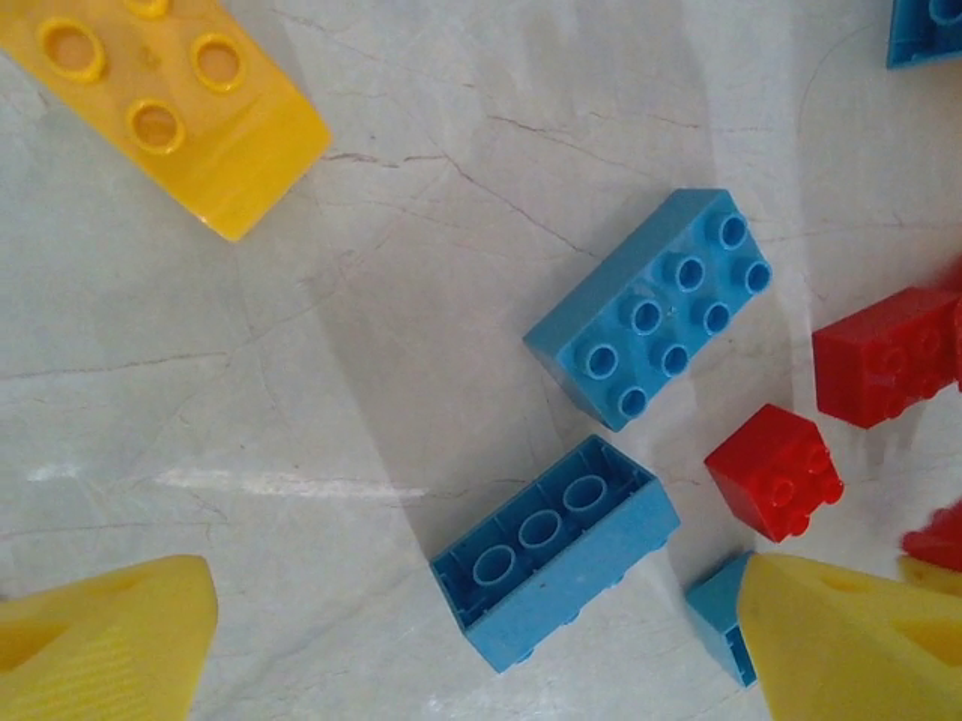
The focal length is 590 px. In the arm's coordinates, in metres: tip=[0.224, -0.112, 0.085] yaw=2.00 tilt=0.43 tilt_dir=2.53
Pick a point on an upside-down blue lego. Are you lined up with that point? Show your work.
Upside-down blue lego: at (553, 549)
Where the gripper would land: (375, 437)
Offset right in the image ≈ 0.042 m
Offset up in the image ≈ -0.030 m
Image right, in the arm's axes = (cos(yaw), sin(yaw)) = (cos(2.00), sin(2.00)) = (-0.416, 0.909)
Image up, in the arm's axes = (-sin(yaw), cos(yaw)) = (-0.909, -0.416)
Move = offset right * image right + offset up * image up = 0.042 * (-0.416, 0.909) + (-0.030) * (-0.909, -0.416) = (0.010, 0.051) m
Target = tip + move = (0.224, -0.112) + (0.010, 0.051) = (0.234, -0.061) m
Length of the move = sqrt(0.010^2 + 0.051^2) = 0.052 m
Lined up (within 0.02 m)? 0.052 >= 0.02, so no
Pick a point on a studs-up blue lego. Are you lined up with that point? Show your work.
Studs-up blue lego: at (654, 308)
Where the gripper would land: (375, 437)
Offset right in the image ≈ 0.066 m
Offset up in the image ≈ 0.034 m
Image right, in the arm's axes = (cos(yaw), sin(yaw)) = (cos(2.00), sin(2.00)) = (-0.416, 0.909)
Image up, in the arm's axes = (-sin(yaw), cos(yaw)) = (-0.909, -0.416)
Move = offset right * image right + offset up * image up = 0.066 * (-0.416, 0.909) + 0.034 * (-0.909, -0.416) = (-0.058, 0.046) m
Target = tip + move = (0.224, -0.112) + (-0.058, 0.046) = (0.166, -0.066) m
Length of the move = sqrt((-0.058)^2 + 0.046^2) = 0.074 m
Lined up (within 0.02 m)? 0.074 >= 0.02, so no
